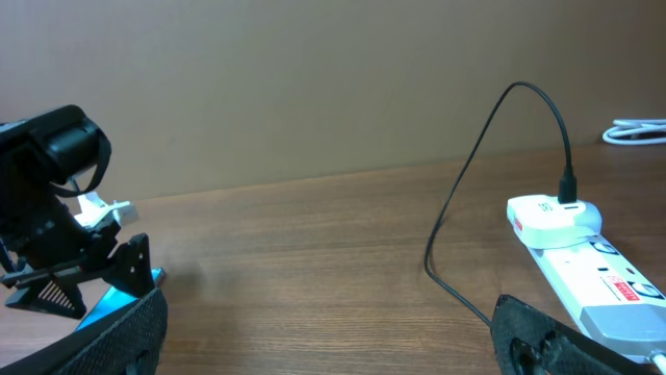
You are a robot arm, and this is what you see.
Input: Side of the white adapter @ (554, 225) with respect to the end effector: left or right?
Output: right
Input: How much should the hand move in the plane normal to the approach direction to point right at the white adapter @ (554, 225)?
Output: right: 0.206 m, then down: 0.090 m
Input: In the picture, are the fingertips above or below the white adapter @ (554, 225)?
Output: below
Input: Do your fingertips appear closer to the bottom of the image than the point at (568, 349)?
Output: no
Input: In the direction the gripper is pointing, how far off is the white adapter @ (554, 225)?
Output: 0.196 m
